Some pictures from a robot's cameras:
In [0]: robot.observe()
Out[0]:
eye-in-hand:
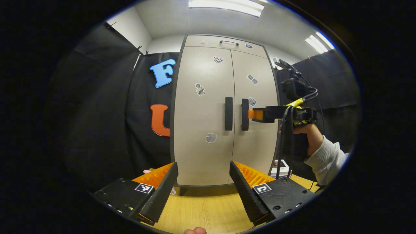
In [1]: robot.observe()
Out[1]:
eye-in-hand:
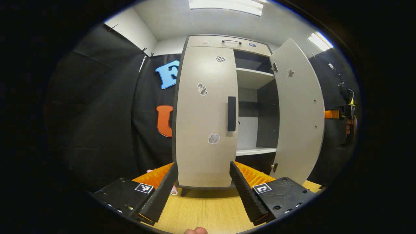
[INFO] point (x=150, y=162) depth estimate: 78.9 cm
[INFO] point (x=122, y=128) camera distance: 59.1 cm
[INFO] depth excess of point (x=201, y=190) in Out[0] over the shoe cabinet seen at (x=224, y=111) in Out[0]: 7.3 cm
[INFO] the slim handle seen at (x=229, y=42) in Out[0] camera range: 43.2 cm
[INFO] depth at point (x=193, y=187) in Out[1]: 39.5 cm
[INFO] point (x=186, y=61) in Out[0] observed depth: 40.1 cm
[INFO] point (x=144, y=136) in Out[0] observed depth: 75.4 cm
